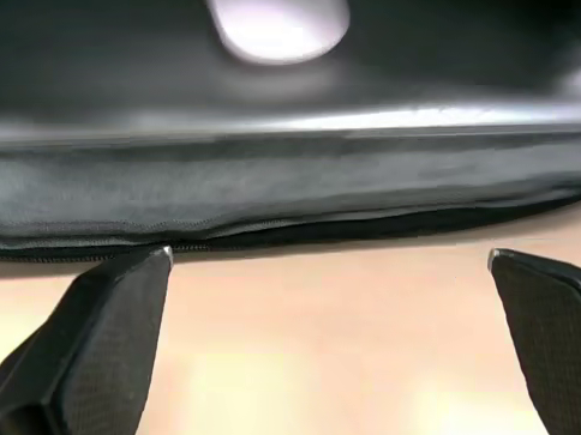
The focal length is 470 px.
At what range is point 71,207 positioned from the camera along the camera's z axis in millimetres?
157

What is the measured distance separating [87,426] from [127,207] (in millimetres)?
108

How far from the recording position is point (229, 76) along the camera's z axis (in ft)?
0.566

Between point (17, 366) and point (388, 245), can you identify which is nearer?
point (17, 366)

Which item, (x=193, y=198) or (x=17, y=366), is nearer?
(x=17, y=366)

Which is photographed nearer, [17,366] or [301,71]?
[17,366]

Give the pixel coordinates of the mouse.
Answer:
[268,11]

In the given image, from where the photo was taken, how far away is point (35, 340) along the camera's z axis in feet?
0.209

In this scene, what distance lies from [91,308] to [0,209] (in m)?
0.108

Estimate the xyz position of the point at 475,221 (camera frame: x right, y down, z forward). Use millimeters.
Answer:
(71, 1, 182)

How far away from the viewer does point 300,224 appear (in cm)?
17.7

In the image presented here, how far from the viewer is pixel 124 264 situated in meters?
0.084

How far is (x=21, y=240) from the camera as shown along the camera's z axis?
0.158 m

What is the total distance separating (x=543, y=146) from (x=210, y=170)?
0.124 m

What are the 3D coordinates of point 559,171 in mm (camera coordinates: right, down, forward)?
(107, -18, 187)

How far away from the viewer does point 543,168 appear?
184mm

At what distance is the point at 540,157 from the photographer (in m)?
0.180
